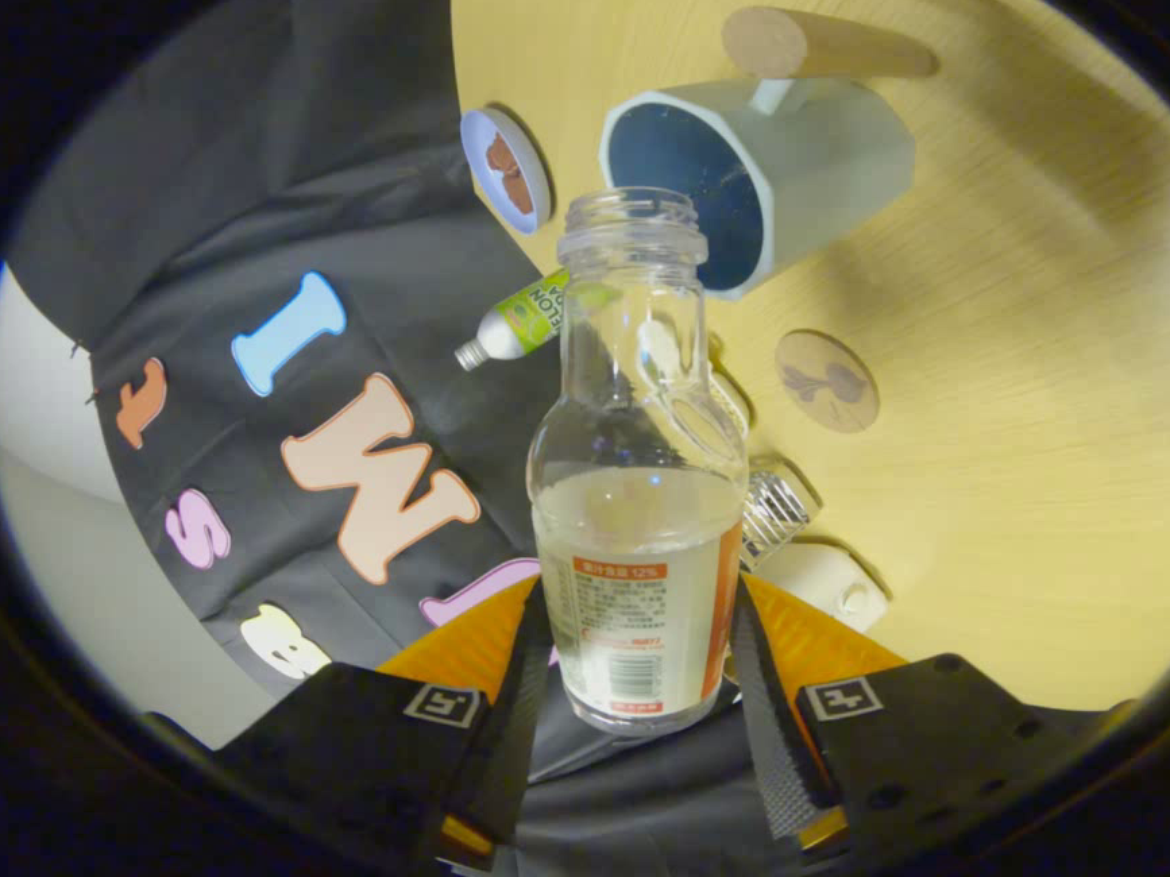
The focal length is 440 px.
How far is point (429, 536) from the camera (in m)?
0.69
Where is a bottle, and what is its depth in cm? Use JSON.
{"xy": [637, 460], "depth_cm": 9.9}
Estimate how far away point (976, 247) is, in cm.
14.4
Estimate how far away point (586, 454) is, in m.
0.10
